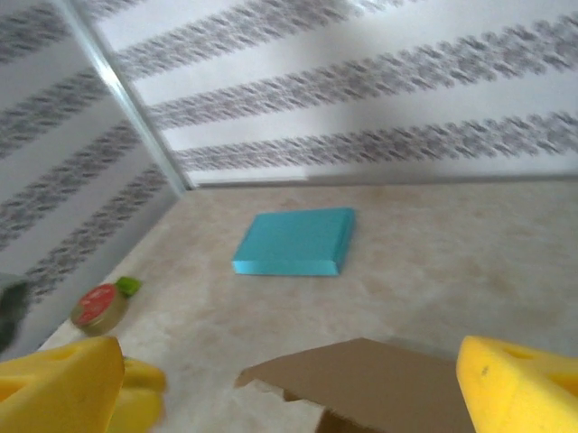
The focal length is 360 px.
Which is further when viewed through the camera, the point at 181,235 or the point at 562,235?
the point at 181,235

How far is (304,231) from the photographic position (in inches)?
24.79

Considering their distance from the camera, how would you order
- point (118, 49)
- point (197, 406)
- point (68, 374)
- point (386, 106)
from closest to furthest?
point (68, 374), point (197, 406), point (386, 106), point (118, 49)

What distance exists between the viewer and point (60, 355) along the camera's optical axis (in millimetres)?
79

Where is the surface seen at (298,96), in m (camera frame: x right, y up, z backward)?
(0.018, 0.243, -0.692)

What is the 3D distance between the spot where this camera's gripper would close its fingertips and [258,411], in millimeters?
402

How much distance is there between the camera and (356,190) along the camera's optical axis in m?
0.722

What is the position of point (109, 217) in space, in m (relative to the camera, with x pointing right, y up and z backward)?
(-0.441, 0.006, -0.868)

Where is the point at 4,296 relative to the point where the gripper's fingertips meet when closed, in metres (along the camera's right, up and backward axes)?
(-0.158, -0.007, -0.101)

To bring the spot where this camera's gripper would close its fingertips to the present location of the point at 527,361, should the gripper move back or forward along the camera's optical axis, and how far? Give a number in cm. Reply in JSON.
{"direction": "back", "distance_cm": 1.8}

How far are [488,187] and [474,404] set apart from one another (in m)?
0.598

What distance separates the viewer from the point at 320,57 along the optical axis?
0.621 metres

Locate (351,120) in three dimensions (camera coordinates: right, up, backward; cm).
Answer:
(11.9, 19.0, -67.6)

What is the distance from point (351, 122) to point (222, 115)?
307 millimetres

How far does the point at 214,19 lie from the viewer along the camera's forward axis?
2.172 ft

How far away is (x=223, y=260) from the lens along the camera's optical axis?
0.698 metres

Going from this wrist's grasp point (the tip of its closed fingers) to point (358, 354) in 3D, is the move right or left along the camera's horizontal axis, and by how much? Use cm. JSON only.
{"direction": "right", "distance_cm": 6.6}

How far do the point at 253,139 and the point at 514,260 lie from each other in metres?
0.570

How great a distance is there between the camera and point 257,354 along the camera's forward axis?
50.5 centimetres

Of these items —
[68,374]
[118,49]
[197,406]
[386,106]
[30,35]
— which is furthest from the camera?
[118,49]

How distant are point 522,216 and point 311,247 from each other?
323 millimetres

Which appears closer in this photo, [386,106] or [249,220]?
[386,106]

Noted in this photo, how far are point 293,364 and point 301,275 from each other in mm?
313

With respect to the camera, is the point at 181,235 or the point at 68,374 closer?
the point at 68,374

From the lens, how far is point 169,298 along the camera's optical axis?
2.194 feet

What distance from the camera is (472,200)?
586mm

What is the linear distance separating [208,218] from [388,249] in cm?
44.7
